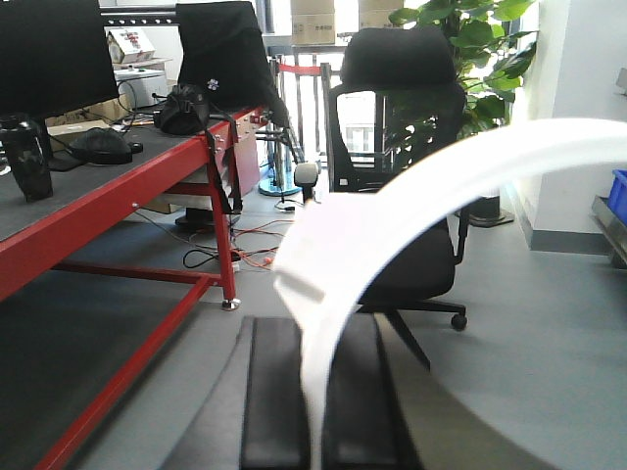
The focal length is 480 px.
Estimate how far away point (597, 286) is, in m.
2.05
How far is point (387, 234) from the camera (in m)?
0.09
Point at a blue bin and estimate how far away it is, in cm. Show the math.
Position in the image: (617, 201)
Opposite edges: (617, 169), (617, 216)
Span in the image = 216 − 169 = 47 px
Physical span ≈ 18.3 cm
Depth = focal length × physical span / span in the image = 480 × 18.3 / 47 = 186.9 cm
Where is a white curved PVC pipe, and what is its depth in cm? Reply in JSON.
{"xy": [343, 239], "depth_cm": 9.5}
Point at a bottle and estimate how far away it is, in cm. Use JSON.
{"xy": [21, 134], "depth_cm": 112.9}
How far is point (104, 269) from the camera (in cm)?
215.8
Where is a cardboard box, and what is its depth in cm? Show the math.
Position in the image: (310, 28)
Opposite edges: (291, 30), (335, 28)
Span in the image = √((335 − 291)² + (30 − 28)²) = 44 px
Physical span ≈ 24.9 cm
Depth = focal length × physical span / span in the image = 480 × 24.9 / 44 = 271.6 cm
